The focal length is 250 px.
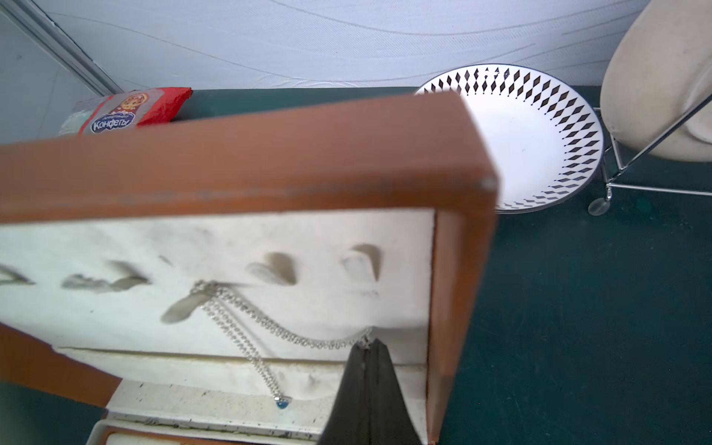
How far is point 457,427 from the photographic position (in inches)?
7.47

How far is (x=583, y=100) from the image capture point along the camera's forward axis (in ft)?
0.888

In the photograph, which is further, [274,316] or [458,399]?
[458,399]

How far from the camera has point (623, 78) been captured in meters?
0.193

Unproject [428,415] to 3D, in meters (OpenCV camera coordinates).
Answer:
(0.036, 0.104, 0.139)

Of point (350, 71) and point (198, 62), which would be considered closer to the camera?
point (350, 71)

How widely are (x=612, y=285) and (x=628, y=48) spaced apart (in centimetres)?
18.1

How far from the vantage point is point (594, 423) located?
0.591 feet

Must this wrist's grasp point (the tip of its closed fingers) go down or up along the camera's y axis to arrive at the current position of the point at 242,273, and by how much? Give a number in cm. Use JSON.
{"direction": "up", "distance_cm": 3.3}

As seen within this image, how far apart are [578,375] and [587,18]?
0.379 metres

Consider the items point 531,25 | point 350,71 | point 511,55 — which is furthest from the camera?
point 350,71

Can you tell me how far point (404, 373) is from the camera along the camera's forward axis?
0.120m

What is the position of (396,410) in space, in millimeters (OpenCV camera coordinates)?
(8, 45, 62)

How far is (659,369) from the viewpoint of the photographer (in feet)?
0.622

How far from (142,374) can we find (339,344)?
0.157 meters

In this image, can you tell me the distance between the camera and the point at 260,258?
0.076 metres

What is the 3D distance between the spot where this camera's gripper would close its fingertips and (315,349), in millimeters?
31

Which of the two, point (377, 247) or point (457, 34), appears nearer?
point (377, 247)

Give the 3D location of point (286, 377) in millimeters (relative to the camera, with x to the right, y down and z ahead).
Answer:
(-42, 81, 135)

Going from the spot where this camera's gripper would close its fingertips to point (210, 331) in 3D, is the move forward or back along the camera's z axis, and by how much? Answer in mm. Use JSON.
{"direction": "forward", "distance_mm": 18}

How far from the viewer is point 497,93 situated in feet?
1.071

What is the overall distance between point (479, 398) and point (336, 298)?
183mm

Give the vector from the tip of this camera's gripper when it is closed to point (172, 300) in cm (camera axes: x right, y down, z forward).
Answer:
(-7.6, -2.0, 0.2)

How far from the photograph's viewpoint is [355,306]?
8.9cm

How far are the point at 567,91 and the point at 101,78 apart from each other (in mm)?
808

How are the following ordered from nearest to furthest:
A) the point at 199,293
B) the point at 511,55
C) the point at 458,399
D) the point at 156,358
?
1. the point at 199,293
2. the point at 156,358
3. the point at 458,399
4. the point at 511,55

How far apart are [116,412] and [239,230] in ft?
0.697
